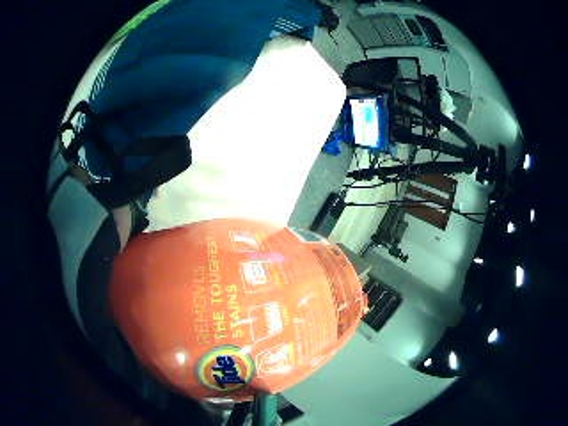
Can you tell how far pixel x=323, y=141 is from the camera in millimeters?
241
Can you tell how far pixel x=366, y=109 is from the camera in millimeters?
220
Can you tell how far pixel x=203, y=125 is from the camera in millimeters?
127
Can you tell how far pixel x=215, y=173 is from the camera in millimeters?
160
